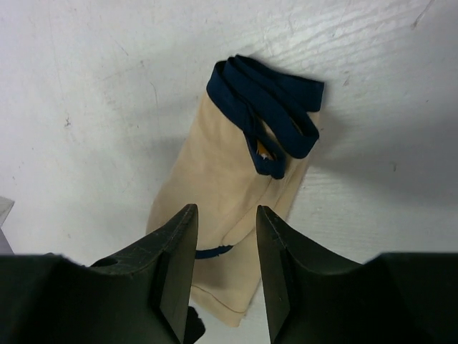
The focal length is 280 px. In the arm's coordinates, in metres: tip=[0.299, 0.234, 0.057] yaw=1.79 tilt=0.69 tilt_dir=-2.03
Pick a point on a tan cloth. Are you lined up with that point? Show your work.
Tan cloth: at (213, 175)
Where the gripper would land if lowered straight down: (252, 181)
Gap right in the picture ≈ -0.029 m
Gap up in the picture ≈ -0.005 m (measured in the arm's xy plane; from this camera angle, the point appears above the landing spot)
Picture right, in the arm's axes = (cos(yaw), sin(yaw)) = (cos(1.79), sin(1.79)) = (-0.217, 0.976)
Picture up, in the arm's axes = (-sin(yaw), cos(yaw)) = (-0.976, -0.217)
Move = gap right × picture right + gap up × picture up = -0.029 × (-0.217, 0.976) + (-0.005) × (-0.976, -0.217) = (0.011, -0.027) m
Target = tip + move = (0.299, 0.234) + (0.011, -0.027) = (0.310, 0.207) m
Length of the move = √(0.011² + (-0.027)²) = 0.029 m
Lined up (within 0.02 m)? 0.029 ≥ 0.02, so no
